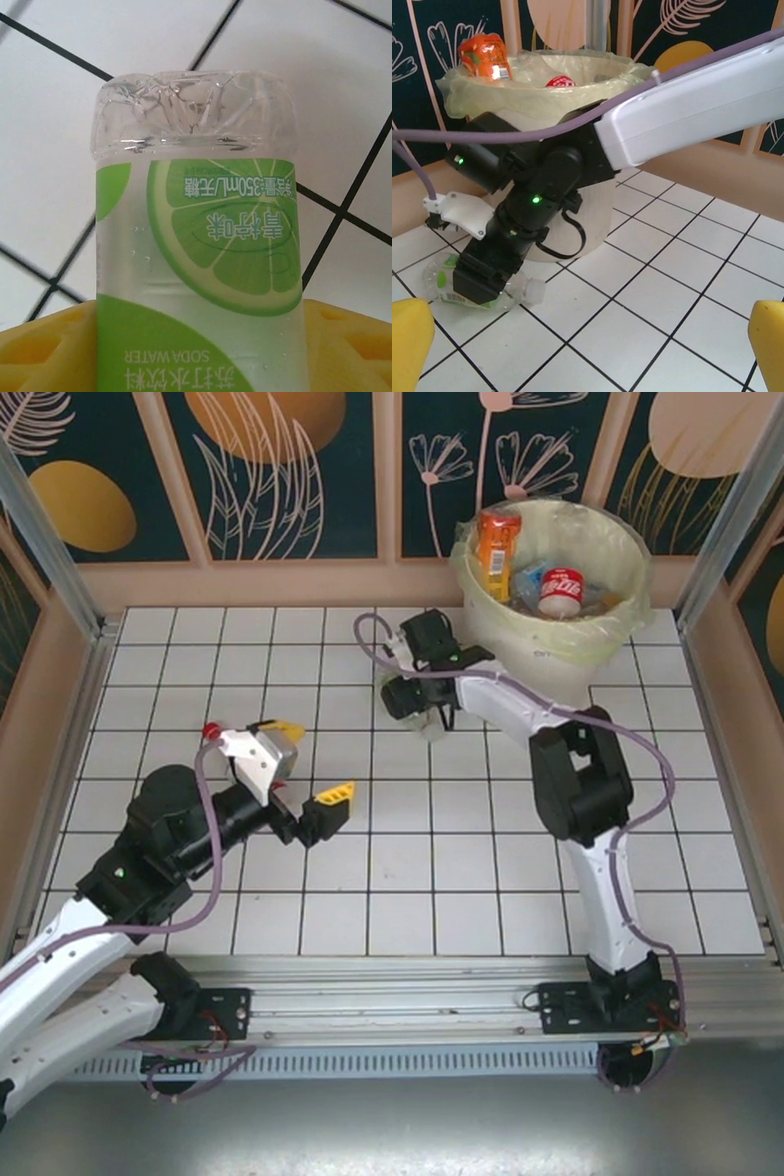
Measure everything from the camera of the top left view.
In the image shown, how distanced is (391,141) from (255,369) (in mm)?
139

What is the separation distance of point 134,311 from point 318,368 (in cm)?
4.4

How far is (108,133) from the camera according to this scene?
0.08 metres

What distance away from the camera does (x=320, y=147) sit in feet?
0.52

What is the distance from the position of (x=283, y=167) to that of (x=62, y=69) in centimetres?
13.9

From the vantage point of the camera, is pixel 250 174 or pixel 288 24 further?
pixel 288 24

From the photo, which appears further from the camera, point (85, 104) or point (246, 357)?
point (85, 104)

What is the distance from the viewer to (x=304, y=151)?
160mm

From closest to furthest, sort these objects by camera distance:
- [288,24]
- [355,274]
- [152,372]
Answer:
[152,372] < [355,274] < [288,24]

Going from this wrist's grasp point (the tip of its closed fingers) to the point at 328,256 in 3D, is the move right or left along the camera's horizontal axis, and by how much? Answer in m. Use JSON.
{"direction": "right", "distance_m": 0.061}

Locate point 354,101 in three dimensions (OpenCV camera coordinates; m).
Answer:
(0.081, -0.048, 0.163)

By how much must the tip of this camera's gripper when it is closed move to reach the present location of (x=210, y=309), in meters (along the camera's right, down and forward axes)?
(0.001, -0.010, -0.022)

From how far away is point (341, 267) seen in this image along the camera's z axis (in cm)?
15.1

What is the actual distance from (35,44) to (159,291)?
6.33 inches

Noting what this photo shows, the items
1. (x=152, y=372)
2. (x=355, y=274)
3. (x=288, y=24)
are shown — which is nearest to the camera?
(x=152, y=372)

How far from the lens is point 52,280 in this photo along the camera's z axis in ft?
0.49

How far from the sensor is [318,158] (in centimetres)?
15.9

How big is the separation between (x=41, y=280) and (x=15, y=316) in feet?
0.07

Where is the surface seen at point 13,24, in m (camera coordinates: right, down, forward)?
(-0.098, -0.092, 0.172)

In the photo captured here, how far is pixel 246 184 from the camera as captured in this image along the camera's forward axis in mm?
77

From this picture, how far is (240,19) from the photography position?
171mm

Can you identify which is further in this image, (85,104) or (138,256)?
(85,104)

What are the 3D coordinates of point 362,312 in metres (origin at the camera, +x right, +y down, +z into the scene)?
(0.077, 0.054, 0.147)

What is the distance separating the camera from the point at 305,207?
155 millimetres

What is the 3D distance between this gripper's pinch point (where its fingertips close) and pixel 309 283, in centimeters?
7.7

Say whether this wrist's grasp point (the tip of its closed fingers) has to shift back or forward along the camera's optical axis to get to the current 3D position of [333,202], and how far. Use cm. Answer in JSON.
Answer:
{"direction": "forward", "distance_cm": 6.3}

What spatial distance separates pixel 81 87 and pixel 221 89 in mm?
109
